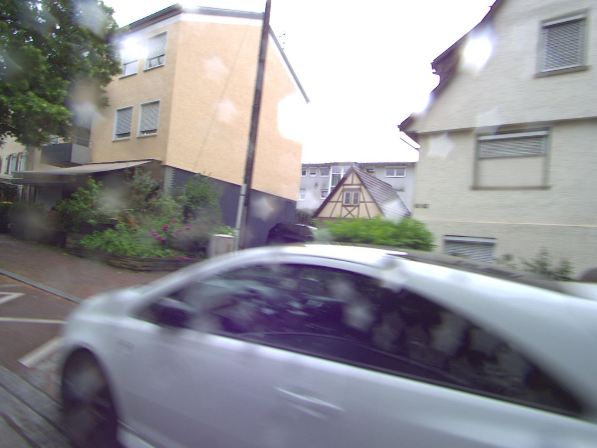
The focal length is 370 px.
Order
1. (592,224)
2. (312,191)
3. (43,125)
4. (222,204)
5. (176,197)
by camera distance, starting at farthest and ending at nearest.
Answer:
(312,191) → (222,204) → (176,197) → (43,125) → (592,224)

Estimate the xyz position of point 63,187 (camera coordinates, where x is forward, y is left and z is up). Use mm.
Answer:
(18847, 12162, 1803)

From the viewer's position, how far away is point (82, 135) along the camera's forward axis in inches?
768

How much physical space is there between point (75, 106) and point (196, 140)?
523 centimetres

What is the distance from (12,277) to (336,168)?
1406 inches

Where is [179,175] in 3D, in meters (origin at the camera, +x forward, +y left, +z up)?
(15.20, 4.93, 1.92)

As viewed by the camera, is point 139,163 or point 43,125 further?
point 139,163

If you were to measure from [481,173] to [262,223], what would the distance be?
1216 centimetres

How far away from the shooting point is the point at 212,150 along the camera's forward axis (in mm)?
16564

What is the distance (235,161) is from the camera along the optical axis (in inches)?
701

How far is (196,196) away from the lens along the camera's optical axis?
44.7ft

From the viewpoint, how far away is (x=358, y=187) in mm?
24676

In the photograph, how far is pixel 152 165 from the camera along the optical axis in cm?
1502

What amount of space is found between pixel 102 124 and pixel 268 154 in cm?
816

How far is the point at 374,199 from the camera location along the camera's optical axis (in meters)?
23.8

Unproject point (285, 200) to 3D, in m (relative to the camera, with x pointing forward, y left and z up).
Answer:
(21.67, 0.76, 1.31)

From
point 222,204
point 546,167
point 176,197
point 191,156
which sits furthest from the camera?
point 222,204

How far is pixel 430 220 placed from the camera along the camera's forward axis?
415 inches

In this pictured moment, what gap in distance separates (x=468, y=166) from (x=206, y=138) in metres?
10.8

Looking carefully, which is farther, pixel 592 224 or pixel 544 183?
pixel 544 183

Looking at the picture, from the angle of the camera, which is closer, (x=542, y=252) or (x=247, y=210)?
(x=542, y=252)

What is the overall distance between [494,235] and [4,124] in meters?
14.6

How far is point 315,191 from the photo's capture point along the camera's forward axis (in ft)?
137
